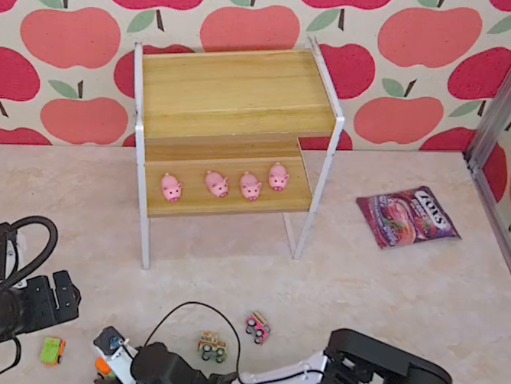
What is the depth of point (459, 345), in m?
0.95
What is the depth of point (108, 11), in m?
1.03
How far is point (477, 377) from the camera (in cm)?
91.0
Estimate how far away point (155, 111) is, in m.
0.83
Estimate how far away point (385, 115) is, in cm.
119.6
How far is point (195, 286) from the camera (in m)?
1.02
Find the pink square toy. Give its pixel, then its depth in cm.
(218, 186), 93.4 cm
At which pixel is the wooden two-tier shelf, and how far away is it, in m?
(221, 135), 0.800 m
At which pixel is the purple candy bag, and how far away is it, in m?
(394, 218), 1.087 m
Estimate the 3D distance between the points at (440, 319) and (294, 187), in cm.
34.9
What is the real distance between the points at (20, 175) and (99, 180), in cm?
17.2
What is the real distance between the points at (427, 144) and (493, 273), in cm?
34.4
